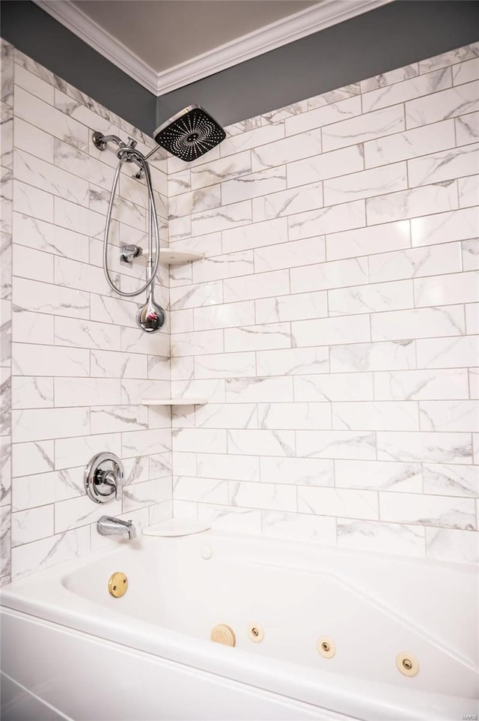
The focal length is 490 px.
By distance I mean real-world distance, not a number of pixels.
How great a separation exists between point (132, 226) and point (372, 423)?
132cm

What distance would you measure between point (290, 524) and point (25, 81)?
192 centimetres

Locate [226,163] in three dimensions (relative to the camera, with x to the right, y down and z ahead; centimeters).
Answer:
(-6, -90, 223)

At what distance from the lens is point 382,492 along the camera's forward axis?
180 cm

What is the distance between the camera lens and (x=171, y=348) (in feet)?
7.71

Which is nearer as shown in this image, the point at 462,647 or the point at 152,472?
the point at 462,647

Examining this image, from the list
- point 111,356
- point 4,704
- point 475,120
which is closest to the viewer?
point 4,704

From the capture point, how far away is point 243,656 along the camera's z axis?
1099 mm

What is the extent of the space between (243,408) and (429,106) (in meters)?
1.36

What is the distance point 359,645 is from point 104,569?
0.92m

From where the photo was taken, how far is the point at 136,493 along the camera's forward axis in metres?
2.09

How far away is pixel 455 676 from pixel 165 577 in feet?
3.55

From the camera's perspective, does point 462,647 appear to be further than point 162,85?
No

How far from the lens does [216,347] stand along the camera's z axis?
2207 millimetres

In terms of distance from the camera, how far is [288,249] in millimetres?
2033

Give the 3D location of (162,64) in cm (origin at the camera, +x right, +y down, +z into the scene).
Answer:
(-35, -136, 225)

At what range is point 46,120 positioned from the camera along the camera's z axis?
1.79m

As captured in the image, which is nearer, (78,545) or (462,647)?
(462,647)

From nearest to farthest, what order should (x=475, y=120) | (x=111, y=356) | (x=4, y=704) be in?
(x=4, y=704) < (x=475, y=120) < (x=111, y=356)

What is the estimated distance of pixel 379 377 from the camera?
1818 mm

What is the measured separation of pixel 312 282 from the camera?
6.46 feet

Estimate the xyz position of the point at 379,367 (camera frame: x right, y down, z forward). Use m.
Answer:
(0.52, 0.03, 1.82)

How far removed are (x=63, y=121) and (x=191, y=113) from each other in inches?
19.7
